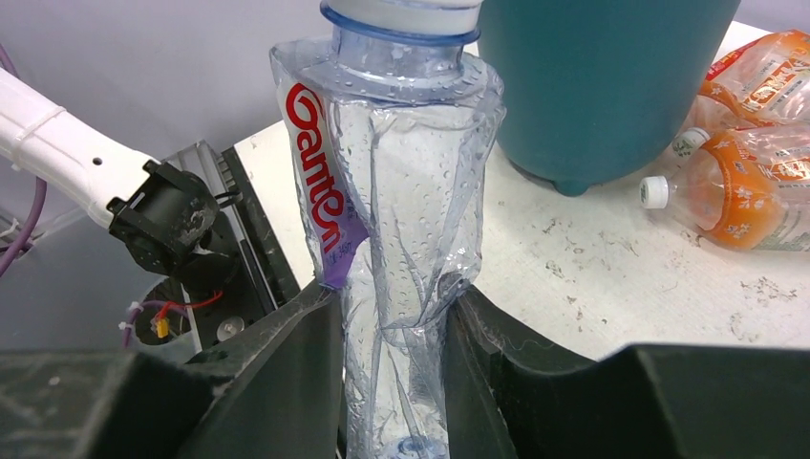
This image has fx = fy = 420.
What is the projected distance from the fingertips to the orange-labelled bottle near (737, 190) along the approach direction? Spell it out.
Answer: Sixteen centimetres.
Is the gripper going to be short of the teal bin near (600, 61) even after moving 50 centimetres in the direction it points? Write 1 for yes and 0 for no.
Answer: 0
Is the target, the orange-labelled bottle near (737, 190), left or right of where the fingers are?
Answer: Right.
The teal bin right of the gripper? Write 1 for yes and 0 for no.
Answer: 1
